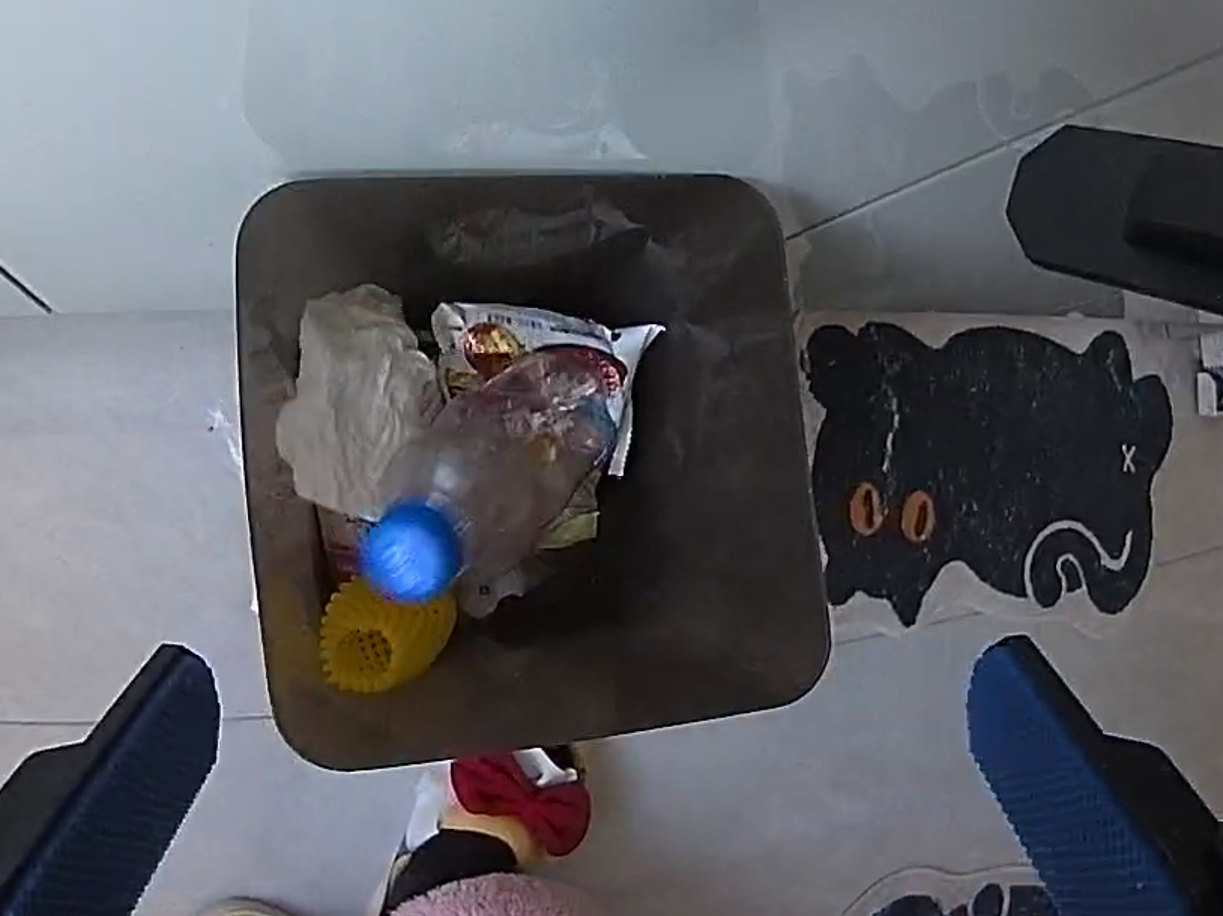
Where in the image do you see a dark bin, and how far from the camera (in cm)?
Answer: (735,626), 36.3 cm
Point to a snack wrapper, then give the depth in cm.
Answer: (547,334), 38.9 cm
